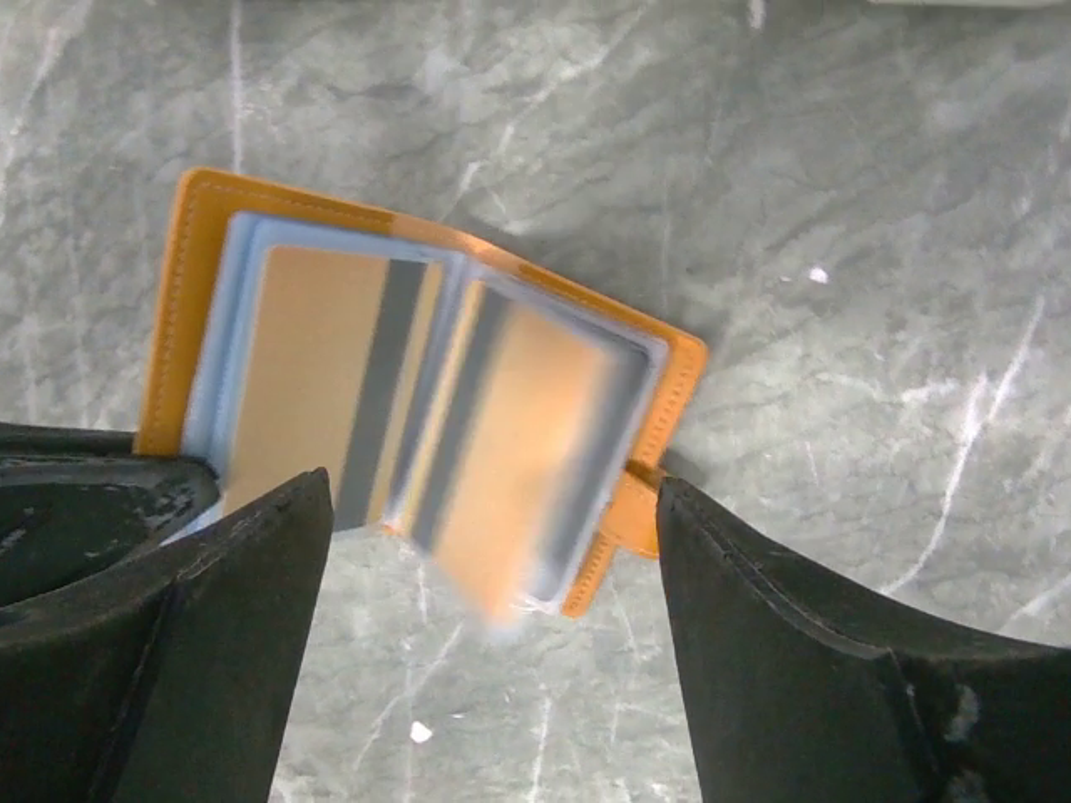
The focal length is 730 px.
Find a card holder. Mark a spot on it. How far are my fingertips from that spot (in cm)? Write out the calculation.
Where the fingertips would meet: at (490, 489), depth ≈ 14.9 cm
Card holder: at (419, 343), depth ≈ 21.0 cm
Forward = object depth − fingertip depth = 21.0 − 14.9 = 6.1 cm
Right of the fingertips ≈ -2.3 cm
Down from the fingertips ≈ -3.4 cm
Straight-line distance = √(forward² + right² + down²) = √(6.1² + (-2.3)² + (-3.4)²) = 7.4 cm
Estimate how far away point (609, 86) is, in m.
0.194
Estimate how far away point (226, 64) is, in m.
0.229
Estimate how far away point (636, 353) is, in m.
0.195
